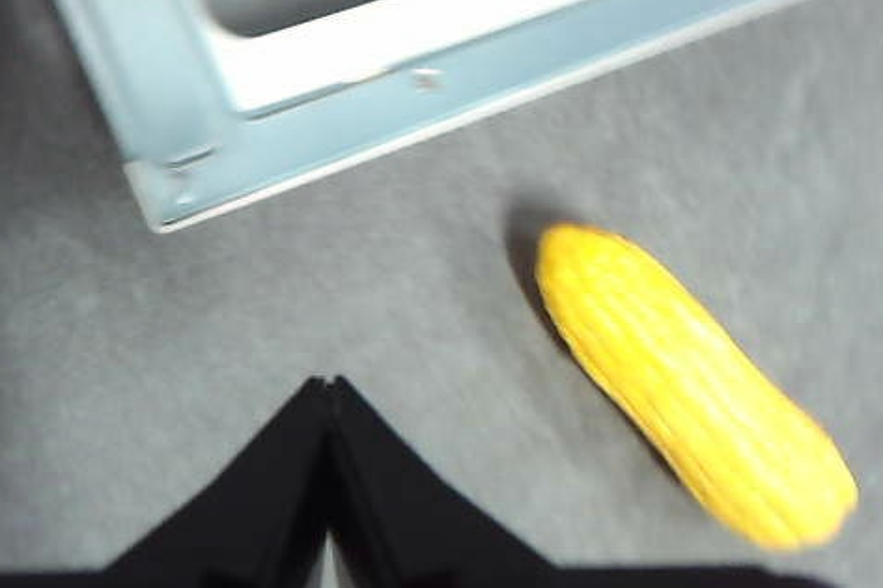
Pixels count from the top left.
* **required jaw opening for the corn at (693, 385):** 41 mm
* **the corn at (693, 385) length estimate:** 134 mm
